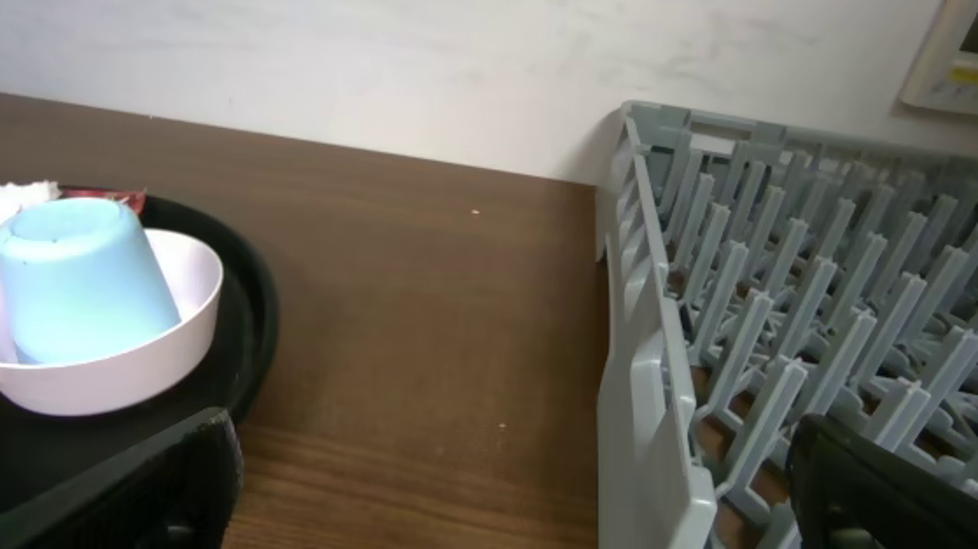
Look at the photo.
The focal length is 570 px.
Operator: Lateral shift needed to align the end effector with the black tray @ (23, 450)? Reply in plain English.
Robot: From here, 22.9 cm left.
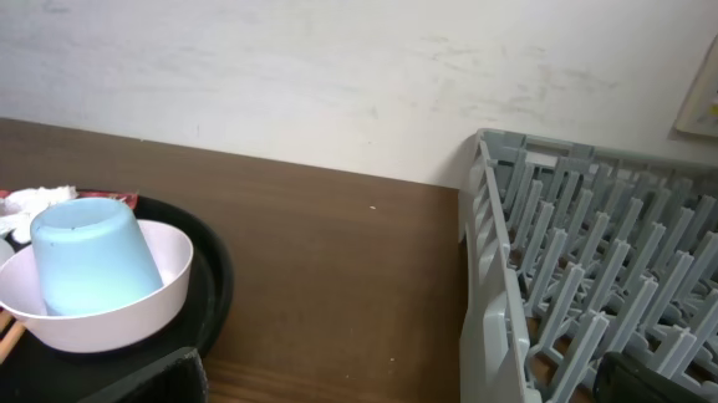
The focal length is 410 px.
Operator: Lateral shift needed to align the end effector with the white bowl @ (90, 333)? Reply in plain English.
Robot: From here, 20.5 cm left.
